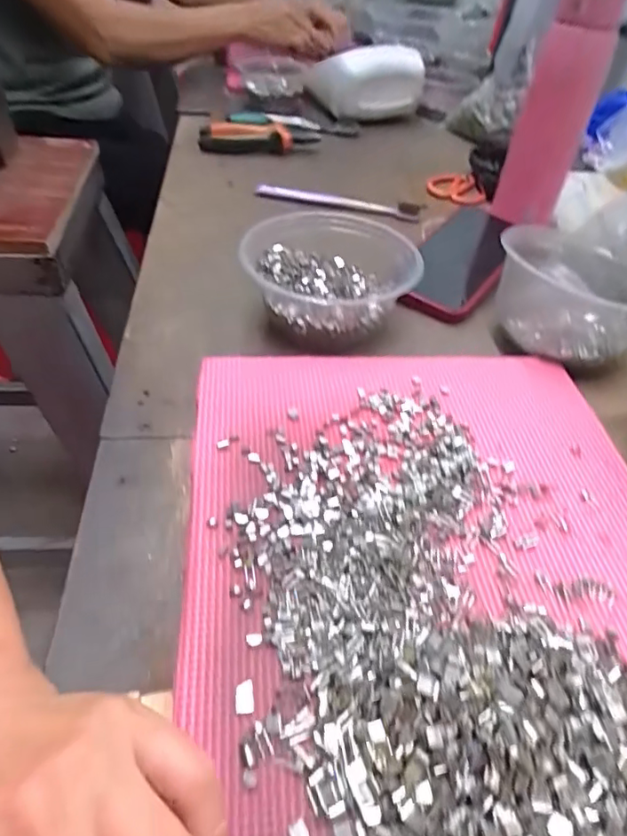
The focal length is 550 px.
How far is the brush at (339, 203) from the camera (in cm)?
61.1
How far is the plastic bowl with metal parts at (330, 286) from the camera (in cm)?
44.4
